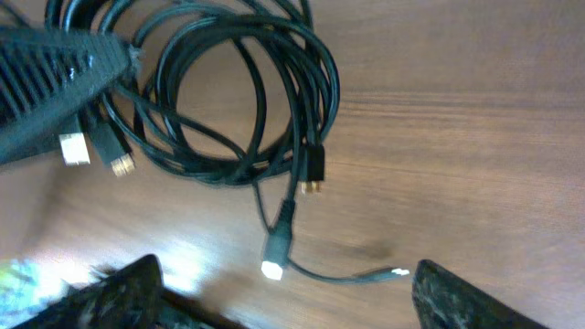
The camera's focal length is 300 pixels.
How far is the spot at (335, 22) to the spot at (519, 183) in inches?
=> Approx. 13.7 in
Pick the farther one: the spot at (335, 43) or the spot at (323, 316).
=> The spot at (335, 43)
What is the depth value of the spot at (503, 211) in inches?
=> Approx. 12.1 in
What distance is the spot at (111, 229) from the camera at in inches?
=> Approx. 24.2 in
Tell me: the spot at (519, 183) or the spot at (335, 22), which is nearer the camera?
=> The spot at (519, 183)
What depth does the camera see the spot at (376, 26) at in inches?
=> Approx. 17.4 in
